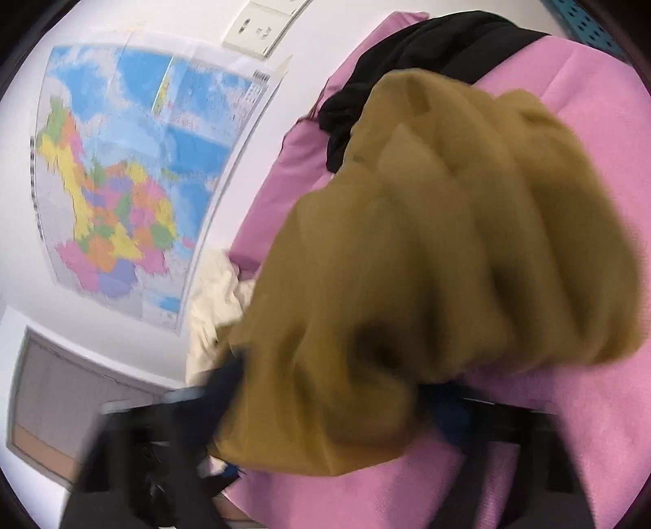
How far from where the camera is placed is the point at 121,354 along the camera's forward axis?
3.560 feet

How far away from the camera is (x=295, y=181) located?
431 mm

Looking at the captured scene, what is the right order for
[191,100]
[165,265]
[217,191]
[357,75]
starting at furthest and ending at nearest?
[165,265] > [217,191] > [191,100] > [357,75]

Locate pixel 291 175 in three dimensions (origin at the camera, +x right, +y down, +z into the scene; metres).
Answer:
(-0.065, -0.193, 0.425)

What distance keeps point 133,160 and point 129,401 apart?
1.529 m

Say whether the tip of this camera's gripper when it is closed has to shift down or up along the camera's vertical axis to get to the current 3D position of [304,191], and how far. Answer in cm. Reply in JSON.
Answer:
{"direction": "up", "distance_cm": 20.1}

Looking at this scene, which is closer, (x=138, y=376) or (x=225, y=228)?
(x=225, y=228)

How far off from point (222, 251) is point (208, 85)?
380mm

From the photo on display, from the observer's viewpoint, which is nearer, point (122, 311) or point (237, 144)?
point (237, 144)

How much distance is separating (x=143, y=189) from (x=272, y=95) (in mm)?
344

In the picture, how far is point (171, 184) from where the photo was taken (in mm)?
425

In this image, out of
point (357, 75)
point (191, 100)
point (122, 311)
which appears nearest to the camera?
point (357, 75)

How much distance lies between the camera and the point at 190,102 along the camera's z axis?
308 millimetres

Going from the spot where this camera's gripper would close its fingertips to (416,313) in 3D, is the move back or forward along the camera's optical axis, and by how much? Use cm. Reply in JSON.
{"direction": "back", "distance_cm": 6.1}

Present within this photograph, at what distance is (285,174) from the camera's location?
0.427m

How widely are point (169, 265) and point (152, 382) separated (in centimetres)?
121.6

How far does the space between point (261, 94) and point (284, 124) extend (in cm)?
7.1

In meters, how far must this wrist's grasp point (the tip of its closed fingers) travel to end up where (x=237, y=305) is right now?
0.340

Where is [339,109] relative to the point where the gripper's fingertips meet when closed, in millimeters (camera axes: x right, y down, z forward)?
(15, -259, 141)

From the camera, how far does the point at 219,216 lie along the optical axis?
0.508 m

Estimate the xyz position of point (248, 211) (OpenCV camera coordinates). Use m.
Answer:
(-0.165, -0.146, 0.498)

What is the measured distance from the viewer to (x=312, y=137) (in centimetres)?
37.4

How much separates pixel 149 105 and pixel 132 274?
523mm

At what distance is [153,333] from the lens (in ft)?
2.923

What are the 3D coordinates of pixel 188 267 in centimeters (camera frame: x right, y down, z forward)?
(-38.0, -3.8, 61.4)

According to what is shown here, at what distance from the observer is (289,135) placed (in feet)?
1.255

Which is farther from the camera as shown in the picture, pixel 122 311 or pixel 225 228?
pixel 122 311
